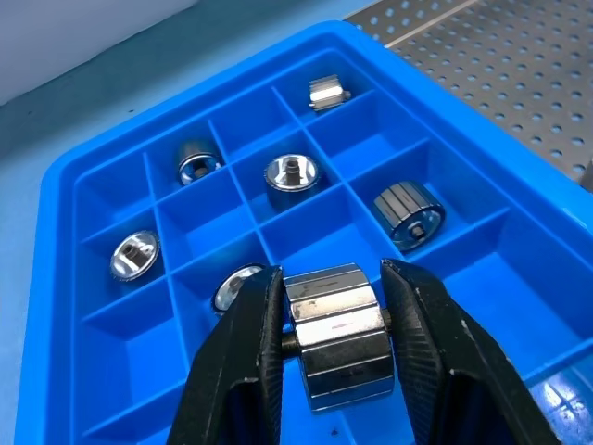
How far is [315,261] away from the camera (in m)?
0.208

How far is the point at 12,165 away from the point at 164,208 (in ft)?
0.878

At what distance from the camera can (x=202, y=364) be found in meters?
0.067

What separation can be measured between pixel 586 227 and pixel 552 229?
1.3 centimetres

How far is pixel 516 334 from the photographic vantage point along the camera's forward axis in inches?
6.25

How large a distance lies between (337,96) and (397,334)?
18.9 centimetres

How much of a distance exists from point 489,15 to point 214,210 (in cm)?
29.0

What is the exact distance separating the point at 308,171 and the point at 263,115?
0.217ft

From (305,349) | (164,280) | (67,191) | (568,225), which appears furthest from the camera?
(67,191)

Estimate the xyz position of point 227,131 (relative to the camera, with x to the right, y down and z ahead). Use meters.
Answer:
(-0.048, -0.065, 0.252)

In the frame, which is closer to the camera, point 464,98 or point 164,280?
point 164,280

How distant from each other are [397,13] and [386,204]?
0.245m

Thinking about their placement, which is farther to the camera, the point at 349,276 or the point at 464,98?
the point at 464,98

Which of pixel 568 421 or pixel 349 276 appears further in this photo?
pixel 568 421

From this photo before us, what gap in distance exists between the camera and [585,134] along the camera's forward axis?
222 mm

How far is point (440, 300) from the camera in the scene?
7.8cm

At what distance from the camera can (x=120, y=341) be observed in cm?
20.2

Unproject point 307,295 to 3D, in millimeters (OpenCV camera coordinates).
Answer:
(3, 19, 98)

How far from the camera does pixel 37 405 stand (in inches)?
5.56

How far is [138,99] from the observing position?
0.387 metres

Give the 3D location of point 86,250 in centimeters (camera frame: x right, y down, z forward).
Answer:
(-12.4, 1.5, 21.2)

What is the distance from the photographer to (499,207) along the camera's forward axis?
0.519ft

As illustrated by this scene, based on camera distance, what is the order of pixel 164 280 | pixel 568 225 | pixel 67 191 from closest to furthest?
pixel 568 225 → pixel 164 280 → pixel 67 191
